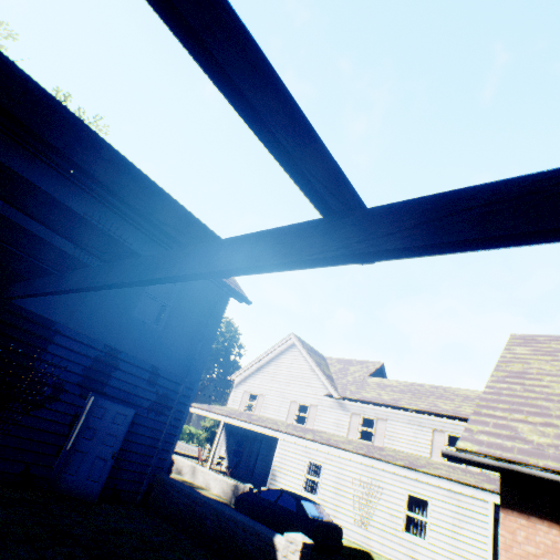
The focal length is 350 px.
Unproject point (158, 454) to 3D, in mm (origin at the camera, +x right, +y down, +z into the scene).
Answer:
(-3521, 5039, 10038)

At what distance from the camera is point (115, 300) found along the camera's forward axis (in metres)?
9.47

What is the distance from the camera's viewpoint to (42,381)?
7970 mm

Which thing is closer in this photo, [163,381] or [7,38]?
[163,381]

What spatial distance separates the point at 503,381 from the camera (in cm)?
844

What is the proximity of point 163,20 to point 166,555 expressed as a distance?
337 inches

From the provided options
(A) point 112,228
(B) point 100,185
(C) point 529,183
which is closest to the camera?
(C) point 529,183

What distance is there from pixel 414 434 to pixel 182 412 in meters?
15.4

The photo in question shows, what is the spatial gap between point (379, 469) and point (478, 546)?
4.23 metres

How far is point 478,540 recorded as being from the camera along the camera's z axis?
522 inches

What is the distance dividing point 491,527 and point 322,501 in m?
6.94

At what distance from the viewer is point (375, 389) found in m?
24.7

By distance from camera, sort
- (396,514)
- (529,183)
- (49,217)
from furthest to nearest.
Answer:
(396,514) > (49,217) > (529,183)

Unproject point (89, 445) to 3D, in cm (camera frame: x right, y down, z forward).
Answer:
(-474, 410, 850)

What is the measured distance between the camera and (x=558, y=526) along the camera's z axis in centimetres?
527

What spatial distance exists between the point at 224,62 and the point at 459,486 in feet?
57.6

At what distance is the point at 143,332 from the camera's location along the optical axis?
10.0m

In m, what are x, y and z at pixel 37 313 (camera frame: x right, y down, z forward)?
(-5.70, 0.79, 7.99)

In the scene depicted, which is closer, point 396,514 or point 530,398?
point 530,398

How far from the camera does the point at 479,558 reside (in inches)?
511

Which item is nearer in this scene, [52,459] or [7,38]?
[52,459]

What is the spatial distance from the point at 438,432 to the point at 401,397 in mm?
3106

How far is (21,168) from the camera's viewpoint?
312 inches
